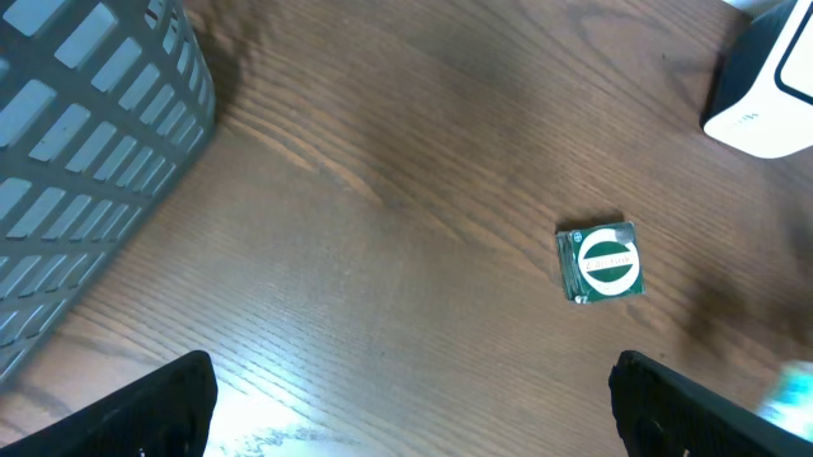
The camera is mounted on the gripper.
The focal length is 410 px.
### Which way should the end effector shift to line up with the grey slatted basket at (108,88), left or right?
left

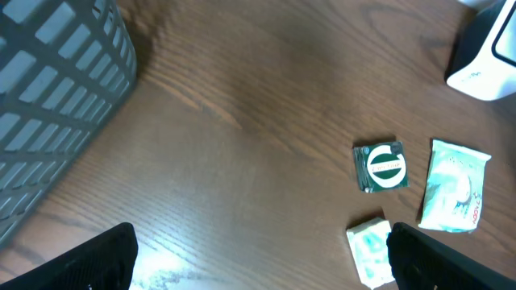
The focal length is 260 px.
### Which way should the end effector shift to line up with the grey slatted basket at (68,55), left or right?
left

